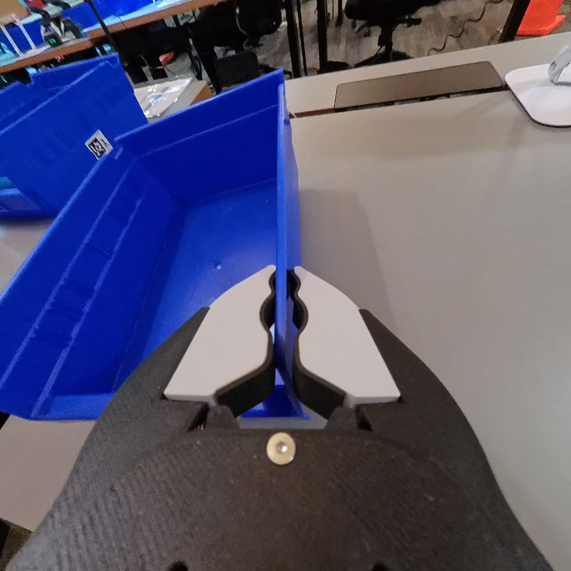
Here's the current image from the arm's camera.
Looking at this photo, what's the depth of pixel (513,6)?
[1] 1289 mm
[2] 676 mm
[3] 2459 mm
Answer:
[1] 1289 mm
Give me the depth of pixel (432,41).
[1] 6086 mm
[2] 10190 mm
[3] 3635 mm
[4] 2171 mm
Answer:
[4] 2171 mm
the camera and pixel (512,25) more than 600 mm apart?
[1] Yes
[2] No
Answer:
[1] Yes
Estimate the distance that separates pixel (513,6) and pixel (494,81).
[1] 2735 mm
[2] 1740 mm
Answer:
[2] 1740 mm
